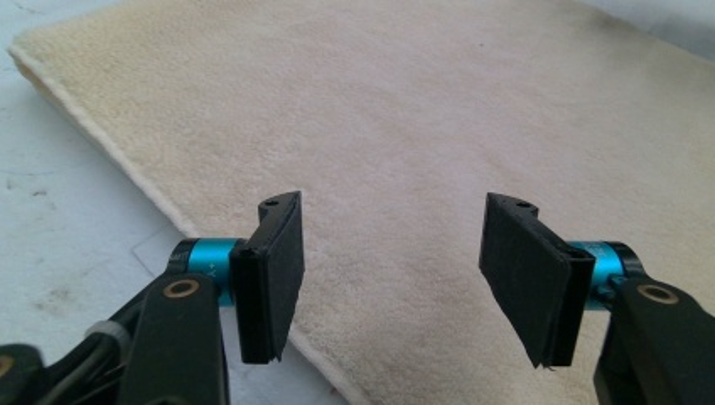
### I'm trying to tell which is farther from the camera, the towel at (422, 127) or the point at (363, 29).
the point at (363, 29)

### what depth is the point at (93, 318) at
around 13.2 cm

### How far apart are the point at (363, 29) and the point at (93, 318) in real space, point to point?
around 23.9 cm

### what depth is the point at (587, 161) at
around 21.1 cm

### Tell me the distance from the viewpoint to the point at (365, 139).
around 20.1 cm

### What depth would a depth sensor at the camera report for the point at (228, 80)?
around 21.8 cm

